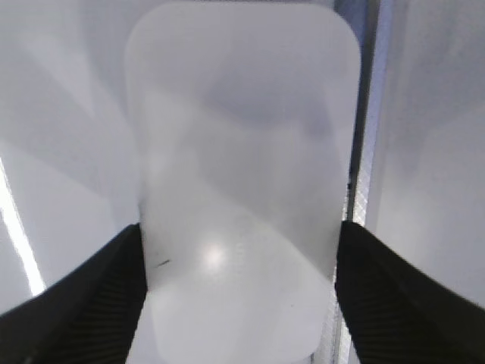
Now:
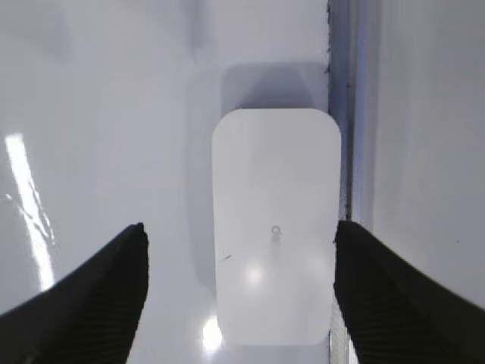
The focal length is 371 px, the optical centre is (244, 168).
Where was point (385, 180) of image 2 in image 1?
[410, 135]
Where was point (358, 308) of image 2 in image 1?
on the gripper
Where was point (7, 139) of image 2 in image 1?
out of view
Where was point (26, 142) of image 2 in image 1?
out of view
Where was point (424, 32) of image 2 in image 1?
out of view
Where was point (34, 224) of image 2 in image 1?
out of view
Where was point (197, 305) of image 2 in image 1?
hidden
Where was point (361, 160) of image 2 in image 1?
[380, 104]
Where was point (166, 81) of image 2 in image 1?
out of view
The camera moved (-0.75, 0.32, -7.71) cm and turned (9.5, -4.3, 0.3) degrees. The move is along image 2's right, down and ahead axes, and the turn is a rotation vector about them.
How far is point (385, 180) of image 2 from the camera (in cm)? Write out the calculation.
Match in image 1: (410, 135)
Lens distortion: small
Corrected for the turn = (410, 135) rotated by (-9.5, 4.3, -0.3) degrees = (444, 196)
Disparity in x = 444 - 385 = 59 px
Pixels from centre = 444 - 244 = 200 px
Depth = (focal length * move right - pixels from centre * move ahead) / disparity = (371 * (-0.75) - 200 * (-7.71)) / 59 = (-278.25 - (-1542)) / 59 = 1263.75 / 59 = 21.4 cm
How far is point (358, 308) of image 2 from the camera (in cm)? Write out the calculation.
Match in image 1: it moves with the camera, so can't triangulate
Depth by eye ~ 10.2 cm
